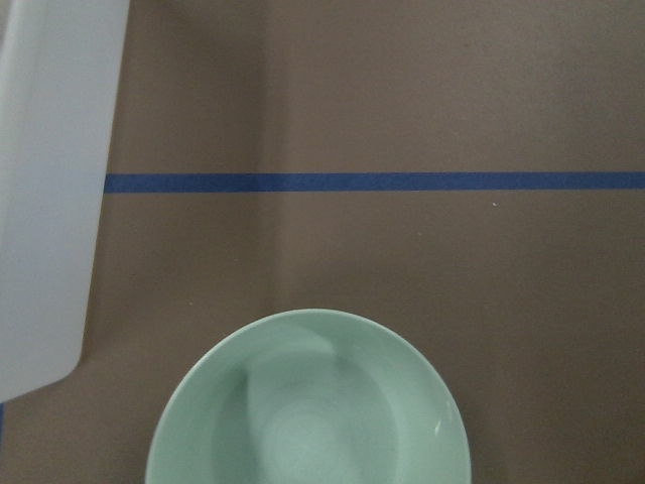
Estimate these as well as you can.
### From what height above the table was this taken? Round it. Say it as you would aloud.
Twenty-three centimetres.

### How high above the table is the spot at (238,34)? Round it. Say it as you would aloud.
Zero centimetres.

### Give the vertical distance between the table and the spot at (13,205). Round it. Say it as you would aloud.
Five centimetres.

